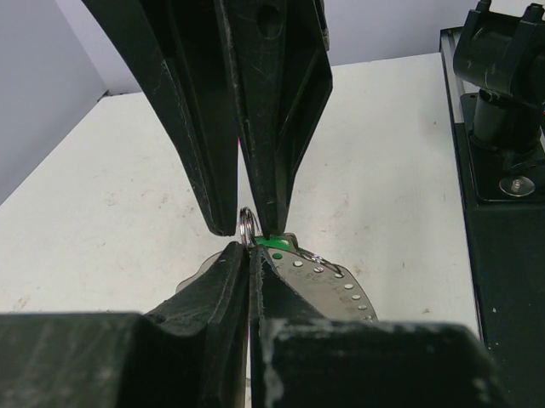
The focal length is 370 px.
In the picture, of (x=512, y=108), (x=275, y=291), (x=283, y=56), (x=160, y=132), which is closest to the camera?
(x=275, y=291)

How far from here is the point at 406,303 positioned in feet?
1.06

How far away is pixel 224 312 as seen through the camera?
8.0 centimetres

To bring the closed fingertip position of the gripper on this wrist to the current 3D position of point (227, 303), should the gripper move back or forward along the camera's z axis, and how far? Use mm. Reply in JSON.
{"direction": "back", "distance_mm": 62}

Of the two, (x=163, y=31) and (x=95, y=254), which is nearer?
(x=163, y=31)

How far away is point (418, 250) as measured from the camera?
0.36 metres

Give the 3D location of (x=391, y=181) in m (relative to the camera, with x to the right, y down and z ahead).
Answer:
(0.138, -0.026, 0.432)

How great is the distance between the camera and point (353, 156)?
479mm

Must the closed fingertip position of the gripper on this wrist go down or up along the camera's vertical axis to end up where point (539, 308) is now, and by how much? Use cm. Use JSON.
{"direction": "down", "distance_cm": 6.5}

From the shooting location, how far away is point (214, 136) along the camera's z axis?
0.489 ft

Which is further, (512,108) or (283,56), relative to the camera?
(512,108)

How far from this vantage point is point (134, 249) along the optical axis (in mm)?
455

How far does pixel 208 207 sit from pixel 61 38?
0.83 metres

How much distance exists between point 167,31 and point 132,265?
36.5cm

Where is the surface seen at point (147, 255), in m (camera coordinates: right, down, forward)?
(-0.152, 0.063, 0.443)

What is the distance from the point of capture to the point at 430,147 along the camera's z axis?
45.6 cm

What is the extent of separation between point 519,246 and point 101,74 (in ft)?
2.92

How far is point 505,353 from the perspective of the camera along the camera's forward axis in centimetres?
27.9

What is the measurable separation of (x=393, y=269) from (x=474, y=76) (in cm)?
20.0

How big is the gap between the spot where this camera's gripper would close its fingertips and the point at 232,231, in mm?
16

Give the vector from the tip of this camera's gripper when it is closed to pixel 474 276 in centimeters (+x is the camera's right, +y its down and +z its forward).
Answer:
(18.9, 4.6, 18.0)

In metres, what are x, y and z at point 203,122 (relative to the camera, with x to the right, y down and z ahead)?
(-0.026, -0.031, 0.140)

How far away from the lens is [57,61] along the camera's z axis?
0.76m

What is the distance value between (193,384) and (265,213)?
0.09 metres

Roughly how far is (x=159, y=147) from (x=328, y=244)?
36.2 cm

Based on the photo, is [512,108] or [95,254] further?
[95,254]

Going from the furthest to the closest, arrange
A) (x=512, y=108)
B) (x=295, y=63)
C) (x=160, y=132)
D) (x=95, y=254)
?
(x=160, y=132) > (x=95, y=254) > (x=512, y=108) > (x=295, y=63)
